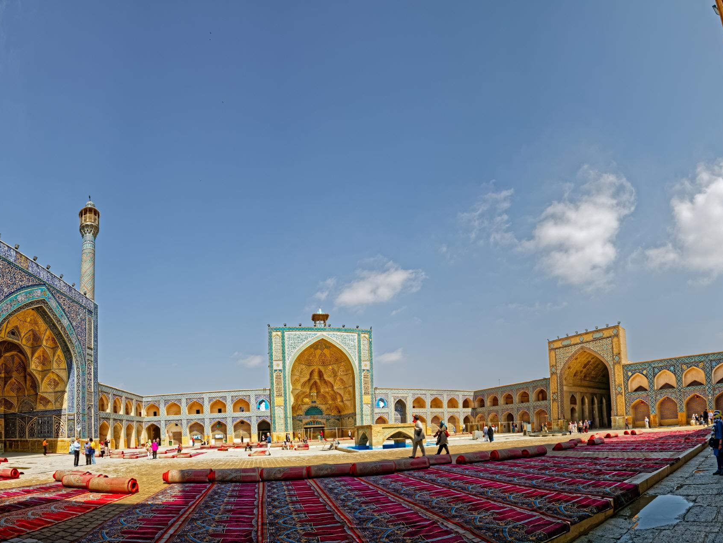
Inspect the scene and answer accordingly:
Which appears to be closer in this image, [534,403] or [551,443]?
[551,443]

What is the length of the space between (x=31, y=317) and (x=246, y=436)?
20021 millimetres

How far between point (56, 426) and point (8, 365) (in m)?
3.44

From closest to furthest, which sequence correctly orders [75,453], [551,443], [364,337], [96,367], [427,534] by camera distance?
[427,534] < [75,453] < [551,443] < [96,367] < [364,337]

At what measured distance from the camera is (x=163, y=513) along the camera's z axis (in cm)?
614

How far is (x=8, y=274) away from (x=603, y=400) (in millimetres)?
36131

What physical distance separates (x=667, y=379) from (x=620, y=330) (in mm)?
3555

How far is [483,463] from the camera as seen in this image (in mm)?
11298

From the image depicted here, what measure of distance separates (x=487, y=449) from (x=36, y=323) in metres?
18.8

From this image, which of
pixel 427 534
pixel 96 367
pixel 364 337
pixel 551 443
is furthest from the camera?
pixel 364 337

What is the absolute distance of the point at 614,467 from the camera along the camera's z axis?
28.4 ft

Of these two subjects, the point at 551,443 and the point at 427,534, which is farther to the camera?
the point at 551,443

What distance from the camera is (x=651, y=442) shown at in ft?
49.3

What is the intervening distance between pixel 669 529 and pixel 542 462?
20.0 feet

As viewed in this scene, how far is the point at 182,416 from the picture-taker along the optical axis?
39855mm

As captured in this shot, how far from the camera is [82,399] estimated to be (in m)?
25.2

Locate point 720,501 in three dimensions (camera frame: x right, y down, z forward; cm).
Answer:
(340, 217, 555)

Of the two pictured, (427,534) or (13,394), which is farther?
(13,394)

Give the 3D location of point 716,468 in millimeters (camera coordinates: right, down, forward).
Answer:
(5074, 2808, 8379)

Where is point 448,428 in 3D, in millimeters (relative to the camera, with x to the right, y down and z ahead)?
(6804, 12259, 45737)

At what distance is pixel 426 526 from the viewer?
4.82 metres

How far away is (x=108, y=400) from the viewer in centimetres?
3094

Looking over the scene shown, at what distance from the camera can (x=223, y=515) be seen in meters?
5.89
